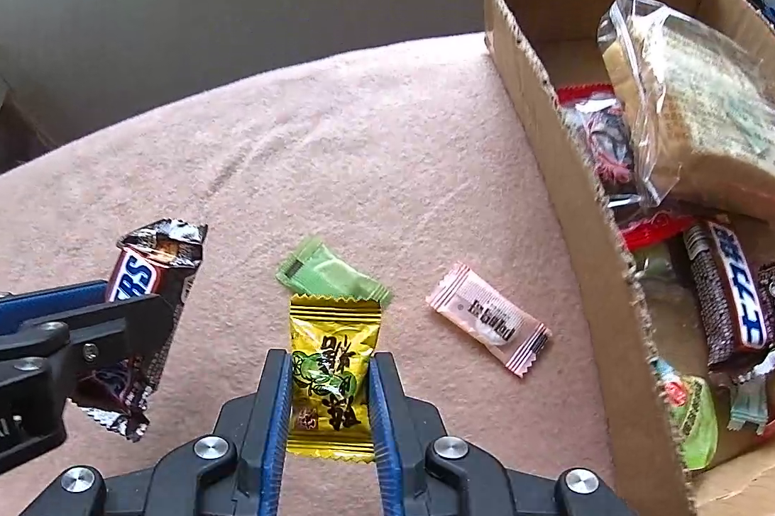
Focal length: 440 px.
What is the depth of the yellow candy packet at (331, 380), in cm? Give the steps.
Real size ≈ 4.5 cm
Endpoints: (327, 457), (336, 299)
Size in the image = √((336 - 327)² + (457 - 299)²) = 158 px
Distance from the camera = focal length × real size / size in the image = 440 × 4.5 / 158 = 12.5 cm
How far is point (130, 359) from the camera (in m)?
0.123
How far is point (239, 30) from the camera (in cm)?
62.9
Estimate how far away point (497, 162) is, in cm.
18.7
